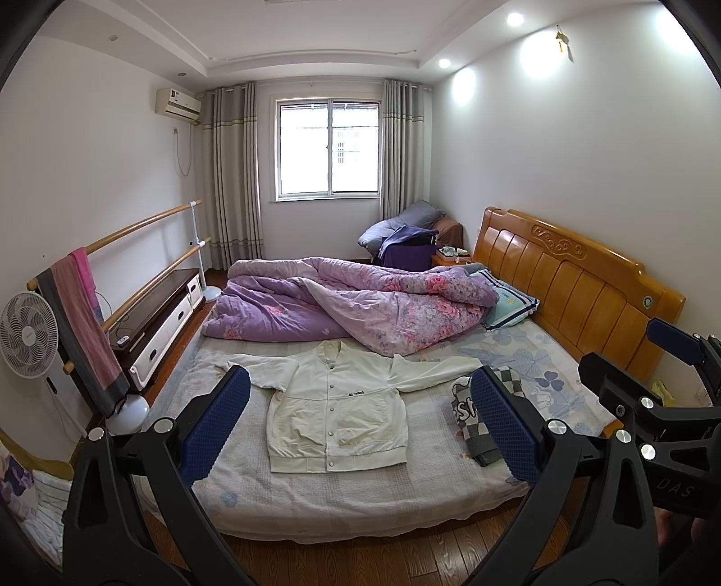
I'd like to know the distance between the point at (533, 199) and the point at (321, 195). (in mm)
approximately 2758 mm
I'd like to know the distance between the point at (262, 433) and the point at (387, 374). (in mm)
approximately 610 mm
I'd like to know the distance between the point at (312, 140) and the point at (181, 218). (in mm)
approximately 2059 mm
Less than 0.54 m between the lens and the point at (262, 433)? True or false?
false
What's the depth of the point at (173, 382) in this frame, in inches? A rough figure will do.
approximately 40 in
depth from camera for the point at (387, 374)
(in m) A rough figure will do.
approximately 1.21 m
